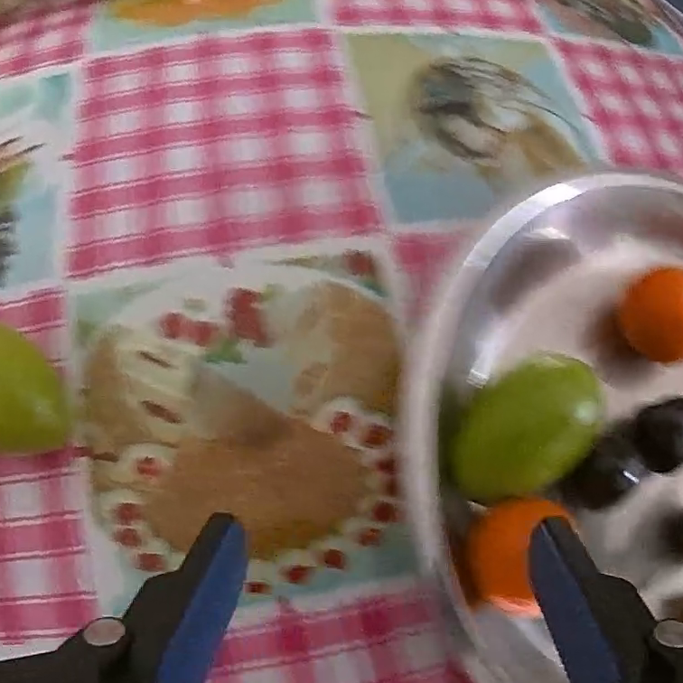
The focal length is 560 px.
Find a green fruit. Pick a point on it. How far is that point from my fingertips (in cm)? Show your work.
Where the fingertips would meet: at (381, 519), depth ≈ 13.1 cm
Green fruit: at (531, 426), depth ≈ 16.0 cm
Ahead = object depth - fingertip depth = 16.0 - 13.1 = 2.9 cm
Right of the fingertips ≈ 4.4 cm
Down from the fingertips ≈ -2.0 cm
Straight-line distance = √(ahead² + right² + down²) = √(2.9² + 4.4² + (-2.0)²) = 5.6 cm
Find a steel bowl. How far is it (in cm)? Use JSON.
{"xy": [541, 280], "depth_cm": 20.3}
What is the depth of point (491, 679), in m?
0.133
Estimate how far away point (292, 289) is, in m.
0.192
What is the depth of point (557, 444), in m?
0.160
